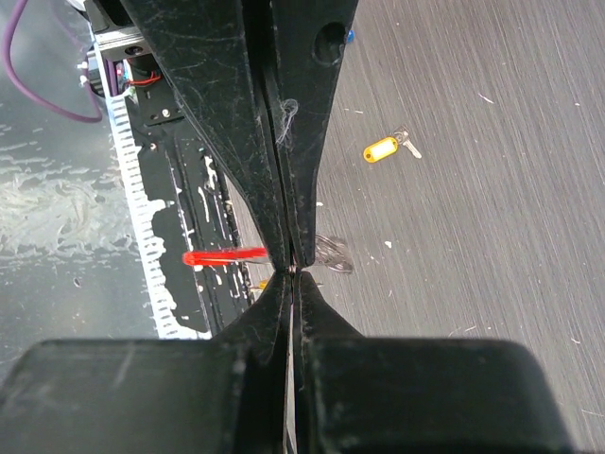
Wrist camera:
the spot at x=160, y=105 camera distance (centimeters):
50.9
farther object (the spot at x=440, y=80 | the spot at x=304, y=64):
spot at x=440, y=80
depth of the spot at x=422, y=93 (centimeters):
50.7
the spot at x=588, y=422 range from camera (centimeters):
47.4
estimated depth of the spot at x=507, y=253 (centimeters):
49.0
distance from the spot at x=440, y=80 to the spot at x=119, y=225 (centimeters):
48.3
the spot at x=119, y=225 camera range (centimeters):
50.6
